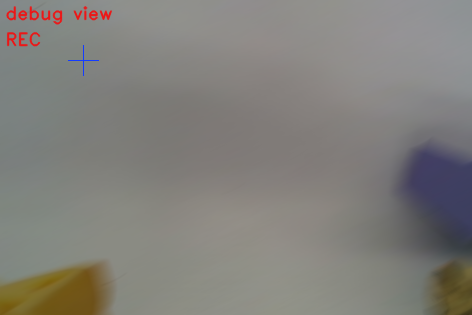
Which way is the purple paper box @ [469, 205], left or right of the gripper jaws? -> Right, that's it.
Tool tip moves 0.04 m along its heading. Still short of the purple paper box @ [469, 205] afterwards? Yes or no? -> Yes.
